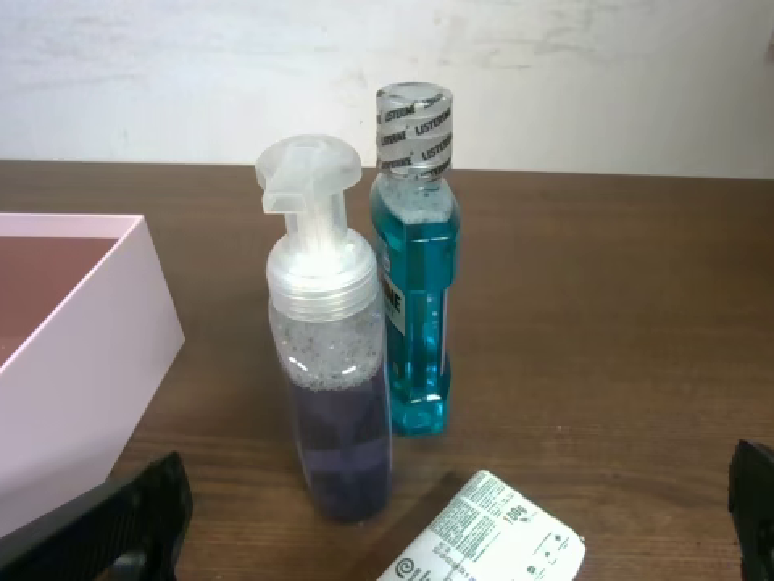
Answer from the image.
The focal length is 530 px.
To line up with the foam pump bottle located at (x=323, y=284), the gripper must shift left.
Depth-wise, along the approach, the foam pump bottle located at (x=323, y=284) lies in front of the fingers by 9.4 cm.
